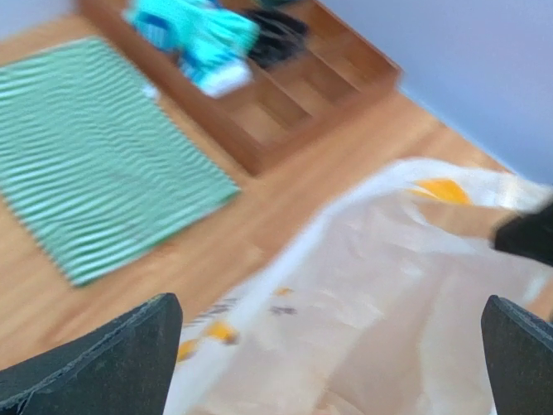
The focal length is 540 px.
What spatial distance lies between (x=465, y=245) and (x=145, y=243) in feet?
1.054

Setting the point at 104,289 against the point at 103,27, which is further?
the point at 103,27

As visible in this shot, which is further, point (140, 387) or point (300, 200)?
point (300, 200)

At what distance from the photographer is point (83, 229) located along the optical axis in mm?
539

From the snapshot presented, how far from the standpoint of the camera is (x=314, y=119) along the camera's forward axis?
63.3 centimetres

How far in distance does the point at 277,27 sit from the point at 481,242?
1.495 feet

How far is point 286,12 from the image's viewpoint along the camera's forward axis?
0.751m

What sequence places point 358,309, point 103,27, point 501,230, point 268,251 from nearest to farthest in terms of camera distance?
point 501,230, point 358,309, point 268,251, point 103,27

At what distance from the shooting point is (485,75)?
0.722 metres

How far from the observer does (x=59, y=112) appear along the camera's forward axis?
24.58 inches

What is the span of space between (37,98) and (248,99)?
0.768ft

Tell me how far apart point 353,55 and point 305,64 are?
0.094 metres

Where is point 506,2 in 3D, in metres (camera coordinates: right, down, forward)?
(0.288, -0.257, 0.661)

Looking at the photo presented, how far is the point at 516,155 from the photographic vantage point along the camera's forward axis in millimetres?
744

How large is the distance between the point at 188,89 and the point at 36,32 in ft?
0.712

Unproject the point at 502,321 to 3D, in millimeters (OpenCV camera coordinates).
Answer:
(55, 28, 125)

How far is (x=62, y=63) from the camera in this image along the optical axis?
0.666 m

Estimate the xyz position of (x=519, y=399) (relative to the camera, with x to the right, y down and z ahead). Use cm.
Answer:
(5.4, 4.2, 11.1)

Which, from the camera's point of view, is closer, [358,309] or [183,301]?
[358,309]

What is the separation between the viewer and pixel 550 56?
0.655m

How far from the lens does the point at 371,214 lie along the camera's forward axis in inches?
13.71

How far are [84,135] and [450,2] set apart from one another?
489 mm

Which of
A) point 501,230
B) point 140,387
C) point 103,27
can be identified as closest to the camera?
point 140,387
